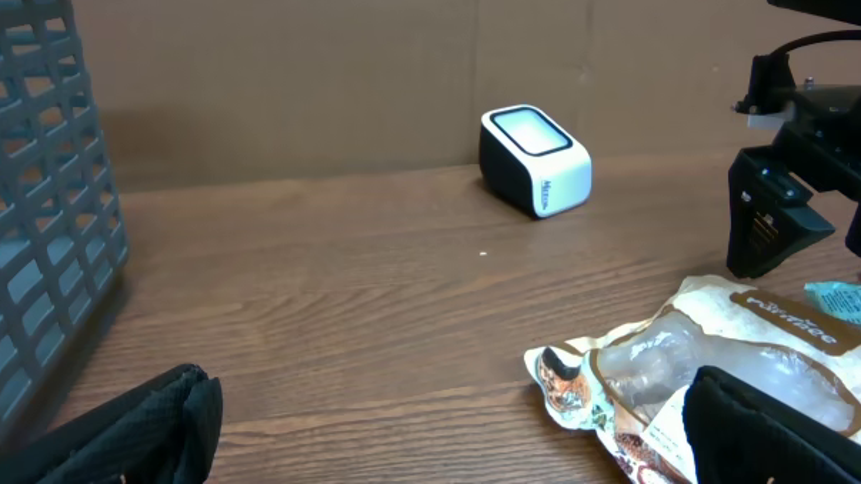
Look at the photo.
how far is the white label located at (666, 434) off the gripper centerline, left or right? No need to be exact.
12 centimetres to the right
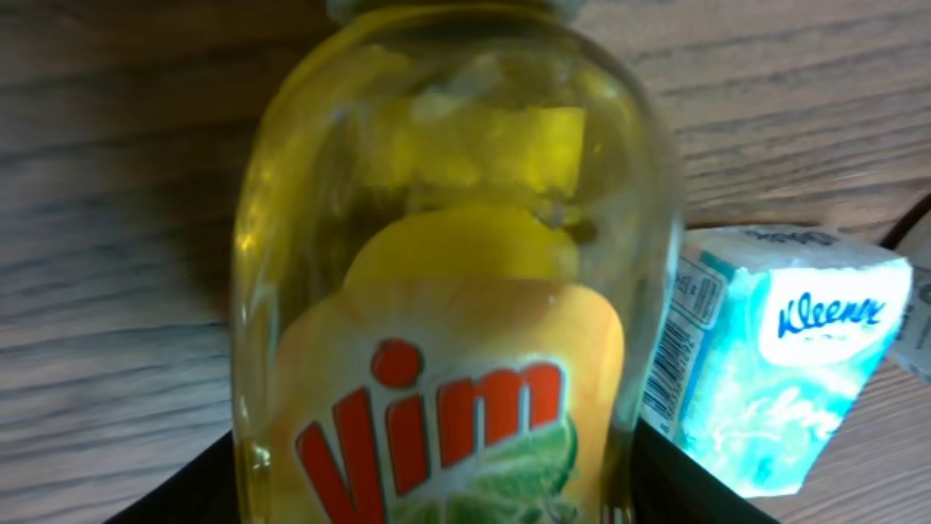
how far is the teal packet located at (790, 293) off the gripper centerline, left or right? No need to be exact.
7 centimetres to the right
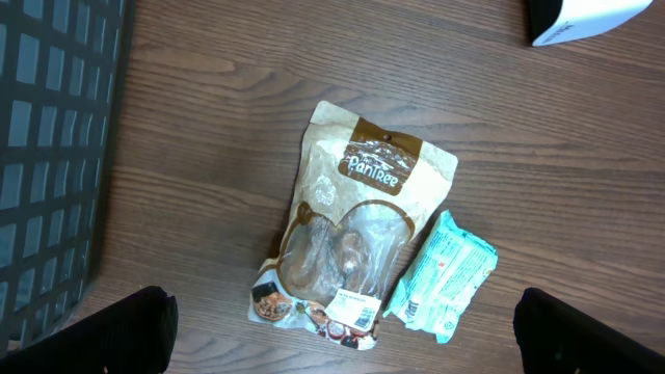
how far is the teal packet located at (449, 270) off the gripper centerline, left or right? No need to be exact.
12 centimetres to the right
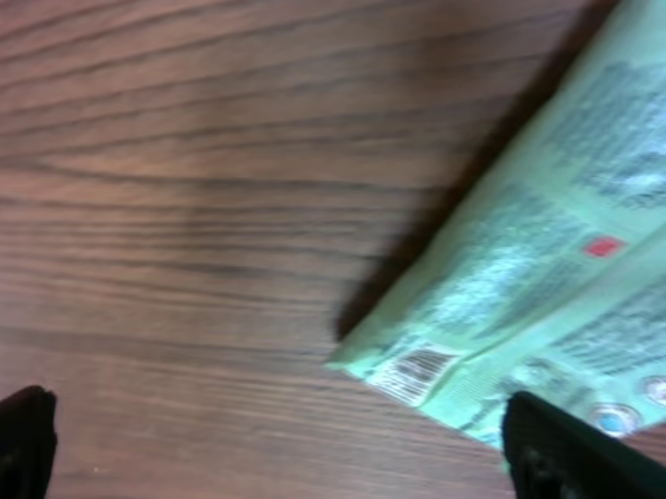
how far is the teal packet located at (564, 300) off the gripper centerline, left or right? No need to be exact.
7 centimetres to the right
